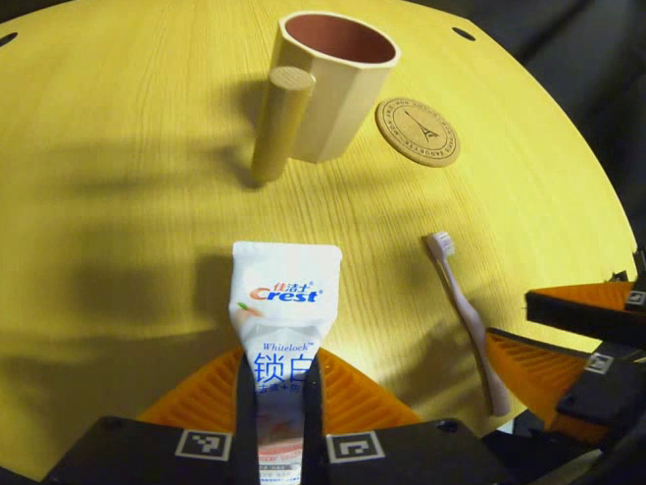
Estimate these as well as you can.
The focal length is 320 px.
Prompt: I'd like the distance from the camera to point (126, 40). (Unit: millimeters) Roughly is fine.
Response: 225 millimetres

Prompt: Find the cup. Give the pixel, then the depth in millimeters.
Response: (336, 85), 152 millimetres

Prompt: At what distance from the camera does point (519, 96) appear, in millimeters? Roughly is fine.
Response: 398 millimetres

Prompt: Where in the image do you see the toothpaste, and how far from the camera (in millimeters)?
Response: (281, 316), 131 millimetres

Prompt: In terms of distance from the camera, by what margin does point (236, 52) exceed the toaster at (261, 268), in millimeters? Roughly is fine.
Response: toaster not visible

